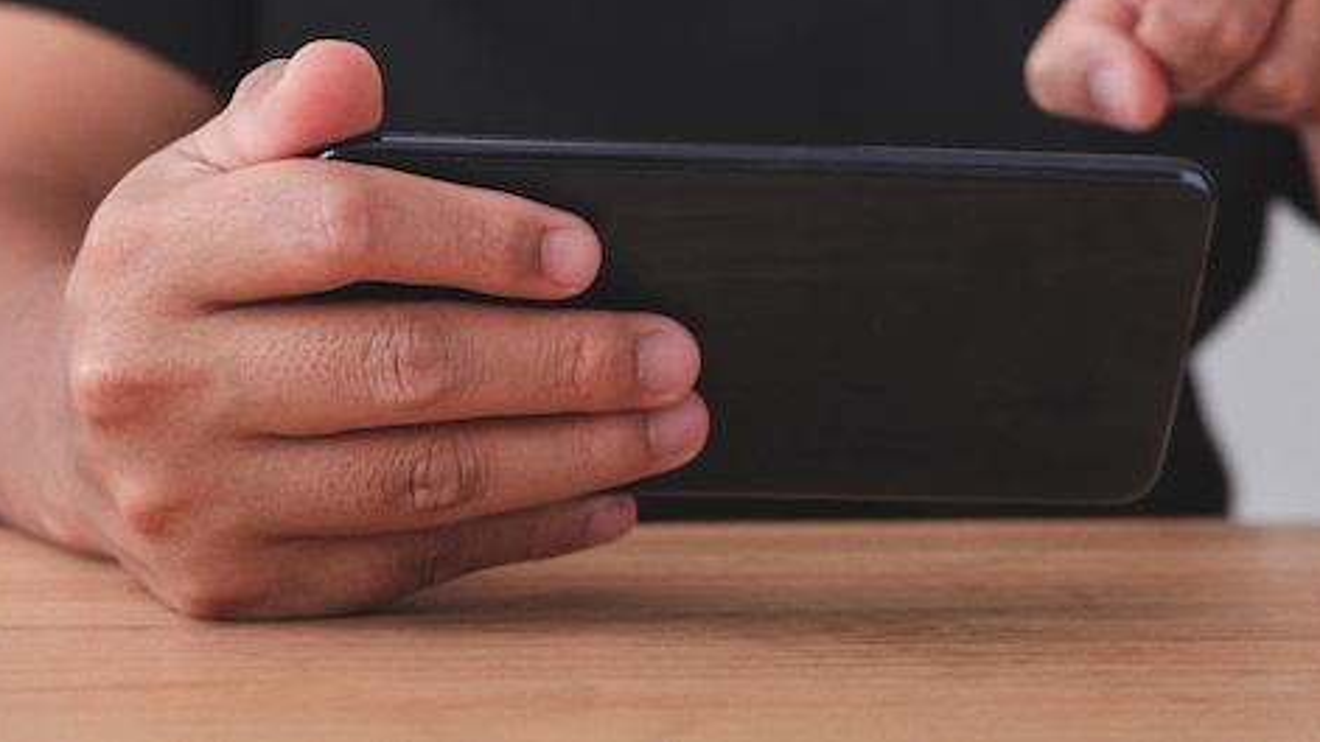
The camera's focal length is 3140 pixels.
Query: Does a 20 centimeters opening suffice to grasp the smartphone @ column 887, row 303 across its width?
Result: Yep
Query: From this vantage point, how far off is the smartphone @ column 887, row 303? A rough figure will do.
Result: The distance between the lens and the smartphone @ column 887, row 303 is 57 centimeters.
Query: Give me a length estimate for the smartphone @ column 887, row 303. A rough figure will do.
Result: The actual length of the smartphone @ column 887, row 303 is close to 16 centimeters.
